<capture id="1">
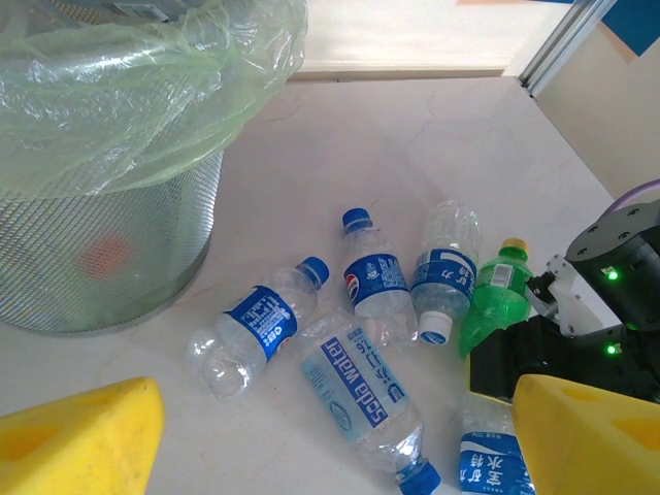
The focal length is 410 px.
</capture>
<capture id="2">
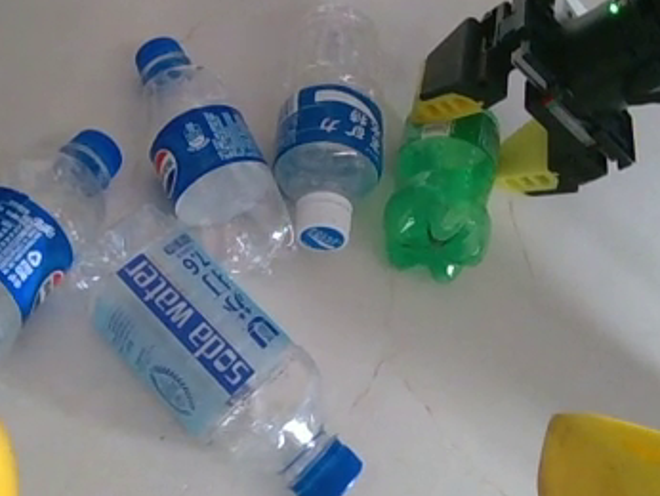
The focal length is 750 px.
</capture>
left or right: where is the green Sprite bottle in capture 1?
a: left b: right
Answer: b: right
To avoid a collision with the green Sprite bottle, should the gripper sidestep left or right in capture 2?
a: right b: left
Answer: b: left
